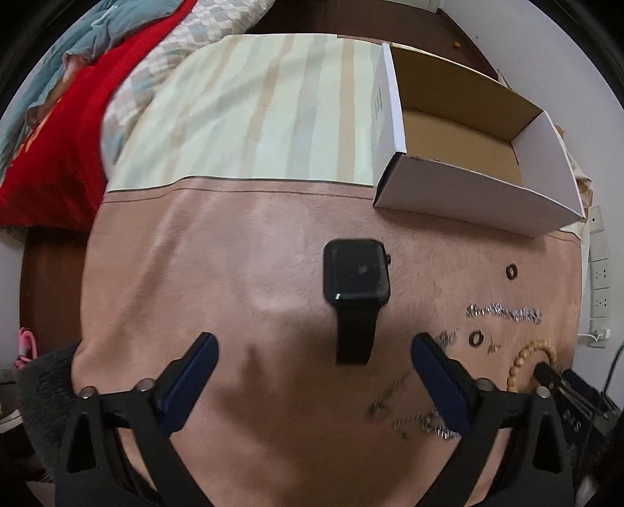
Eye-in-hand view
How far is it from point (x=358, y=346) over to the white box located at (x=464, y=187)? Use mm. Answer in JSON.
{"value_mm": 110}

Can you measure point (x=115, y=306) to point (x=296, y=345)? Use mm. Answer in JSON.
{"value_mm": 162}

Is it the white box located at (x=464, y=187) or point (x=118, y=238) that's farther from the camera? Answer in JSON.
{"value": "point (x=118, y=238)"}

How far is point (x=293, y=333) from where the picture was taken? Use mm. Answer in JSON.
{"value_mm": 154}

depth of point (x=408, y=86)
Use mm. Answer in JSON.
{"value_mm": 156}

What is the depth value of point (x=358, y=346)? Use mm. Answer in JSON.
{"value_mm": 126}

